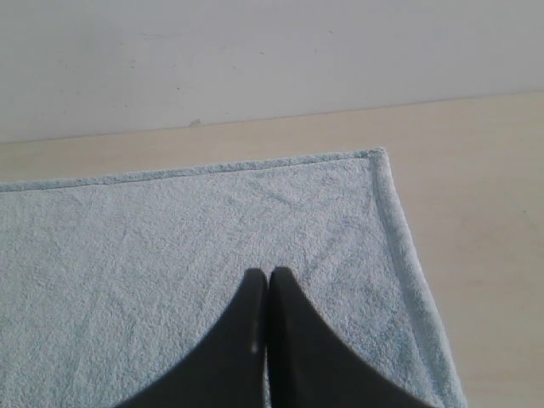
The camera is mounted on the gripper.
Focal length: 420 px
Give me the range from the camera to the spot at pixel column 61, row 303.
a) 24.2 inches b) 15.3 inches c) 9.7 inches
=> b
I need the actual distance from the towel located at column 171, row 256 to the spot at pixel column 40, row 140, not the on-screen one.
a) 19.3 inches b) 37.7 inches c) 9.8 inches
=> a
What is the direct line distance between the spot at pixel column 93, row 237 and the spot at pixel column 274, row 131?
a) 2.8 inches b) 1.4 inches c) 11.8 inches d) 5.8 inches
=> c
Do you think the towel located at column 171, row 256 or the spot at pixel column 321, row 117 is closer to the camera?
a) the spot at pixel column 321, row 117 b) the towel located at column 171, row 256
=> b
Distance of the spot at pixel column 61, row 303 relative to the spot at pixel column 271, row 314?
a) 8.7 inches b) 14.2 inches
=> b
